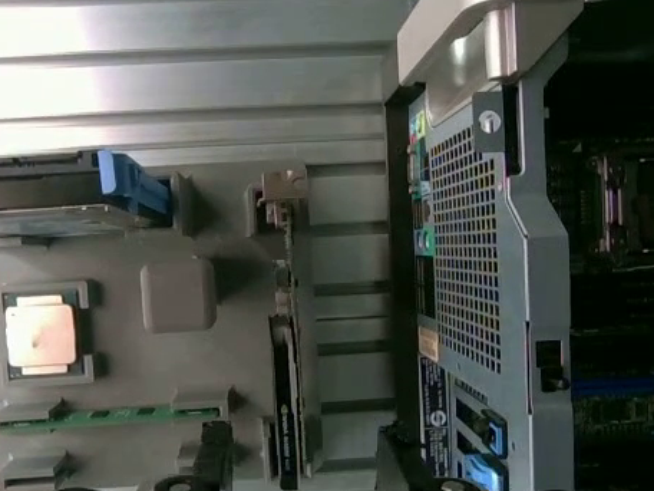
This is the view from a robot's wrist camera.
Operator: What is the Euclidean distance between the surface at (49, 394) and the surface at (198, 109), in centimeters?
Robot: Estimated: 21.0 centimeters.
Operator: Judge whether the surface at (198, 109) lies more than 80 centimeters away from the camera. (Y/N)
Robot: N
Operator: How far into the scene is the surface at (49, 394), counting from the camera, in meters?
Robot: The camera is 0.349 meters from the surface at (49, 394).
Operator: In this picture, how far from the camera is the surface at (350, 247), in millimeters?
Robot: About 381 millimeters.
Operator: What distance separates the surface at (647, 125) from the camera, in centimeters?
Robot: 38.2 centimeters from the camera.
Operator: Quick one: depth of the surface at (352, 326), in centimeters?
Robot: The depth is 38.1 centimeters.
